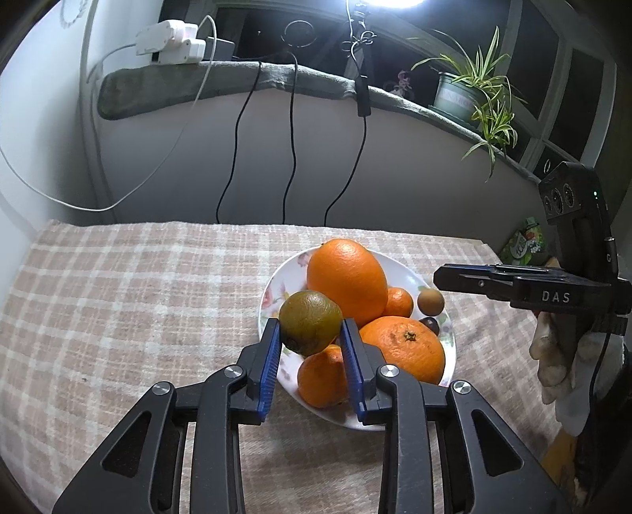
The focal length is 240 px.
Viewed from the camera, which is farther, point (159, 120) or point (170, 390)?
point (159, 120)

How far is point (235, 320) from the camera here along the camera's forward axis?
0.201 m

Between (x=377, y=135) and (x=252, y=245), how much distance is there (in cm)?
28.6

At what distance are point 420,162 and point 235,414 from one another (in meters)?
0.491

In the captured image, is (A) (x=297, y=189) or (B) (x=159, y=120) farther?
(A) (x=297, y=189)

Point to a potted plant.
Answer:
(469, 91)

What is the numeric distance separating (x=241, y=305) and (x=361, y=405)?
0.165 meters

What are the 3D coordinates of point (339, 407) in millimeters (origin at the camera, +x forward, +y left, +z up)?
(140, -19, -95)

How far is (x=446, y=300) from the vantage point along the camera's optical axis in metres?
0.277

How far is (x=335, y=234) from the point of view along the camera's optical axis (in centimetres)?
32.4

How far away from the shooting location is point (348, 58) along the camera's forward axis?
1.006ft

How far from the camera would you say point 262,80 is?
274mm

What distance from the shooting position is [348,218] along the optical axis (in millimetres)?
487

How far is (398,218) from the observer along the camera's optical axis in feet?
1.667

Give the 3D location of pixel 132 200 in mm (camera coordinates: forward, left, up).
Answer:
(365, 347, 120)

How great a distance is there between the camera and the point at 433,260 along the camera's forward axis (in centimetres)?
33.4

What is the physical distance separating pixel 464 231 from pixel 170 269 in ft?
2.237

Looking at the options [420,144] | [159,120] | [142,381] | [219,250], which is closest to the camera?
[142,381]

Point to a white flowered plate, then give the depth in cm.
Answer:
(273,288), 19.5 cm

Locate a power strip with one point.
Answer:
(170, 43)

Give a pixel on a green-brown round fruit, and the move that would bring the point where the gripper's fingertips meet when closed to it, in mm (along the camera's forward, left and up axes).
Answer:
[310,312], offset (-19, 0, 12)
